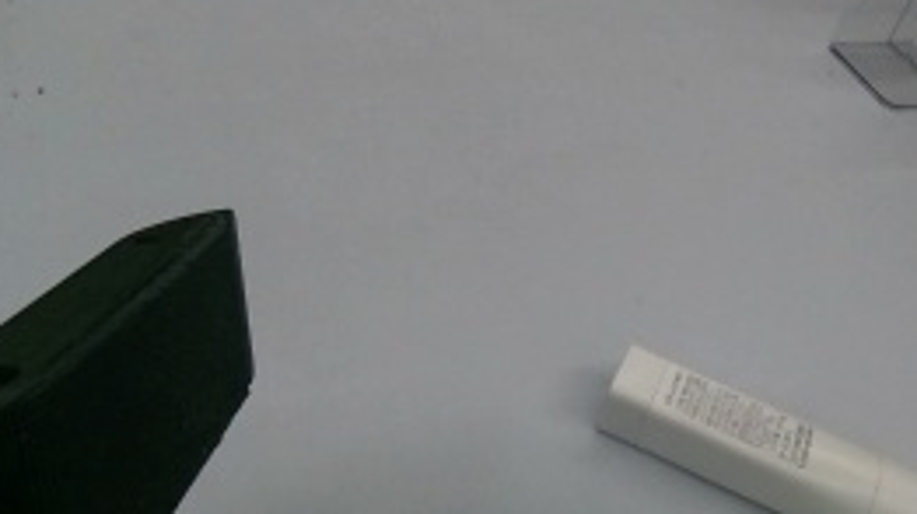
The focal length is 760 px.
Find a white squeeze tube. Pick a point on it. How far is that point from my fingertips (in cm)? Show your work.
Where the fingertips would meet: pixel (614, 285), depth ≈ 11.4 cm
White squeeze tube: pixel (677, 414), depth ≈ 20.2 cm
Ahead = object depth − fingertip depth = 20.2 − 11.4 = 8.8 cm
Right of the fingertips ≈ 2.4 cm
Down from the fingertips ≈ 4.0 cm
Total distance = √(ahead² + right² + down²) = √(8.8² + 2.4² + 4.0²) = 10.0 cm
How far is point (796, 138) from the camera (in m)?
0.342
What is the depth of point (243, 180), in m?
0.263
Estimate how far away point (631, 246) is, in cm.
27.3
